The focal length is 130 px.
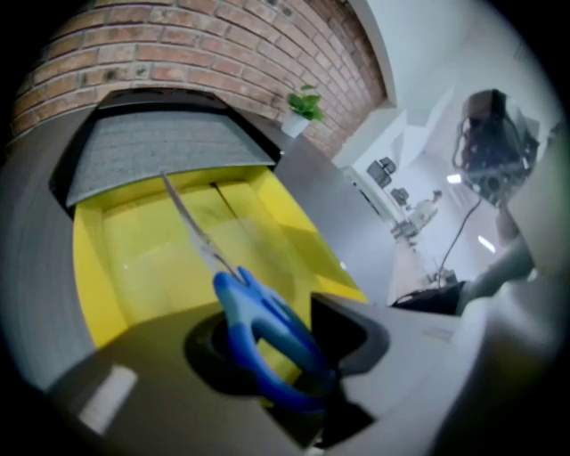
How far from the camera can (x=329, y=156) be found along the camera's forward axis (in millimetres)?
1104

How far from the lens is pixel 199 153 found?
99 mm

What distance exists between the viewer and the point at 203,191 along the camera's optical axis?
0.141 metres

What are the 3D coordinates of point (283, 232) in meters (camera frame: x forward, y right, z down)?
(0.174, -0.002, 0.006)

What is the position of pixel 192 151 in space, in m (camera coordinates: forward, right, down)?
(0.096, -0.082, -0.068)

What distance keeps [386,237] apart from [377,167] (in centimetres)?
195.3

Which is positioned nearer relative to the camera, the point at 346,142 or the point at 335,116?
the point at 335,116

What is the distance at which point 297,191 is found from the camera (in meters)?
0.269

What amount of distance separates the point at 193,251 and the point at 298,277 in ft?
0.369

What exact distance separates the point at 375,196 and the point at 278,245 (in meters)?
1.048

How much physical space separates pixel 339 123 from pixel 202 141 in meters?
1.053

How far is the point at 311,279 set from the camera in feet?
0.514

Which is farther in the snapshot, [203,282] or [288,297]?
[288,297]

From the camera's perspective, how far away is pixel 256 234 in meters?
0.151

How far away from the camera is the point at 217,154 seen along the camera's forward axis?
0.111 meters

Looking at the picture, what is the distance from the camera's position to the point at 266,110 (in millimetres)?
484

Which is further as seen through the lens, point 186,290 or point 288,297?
point 288,297

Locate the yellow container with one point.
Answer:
[93,277]

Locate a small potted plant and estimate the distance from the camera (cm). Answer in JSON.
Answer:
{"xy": [303, 108], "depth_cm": 41.2}

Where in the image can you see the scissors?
[254, 325]
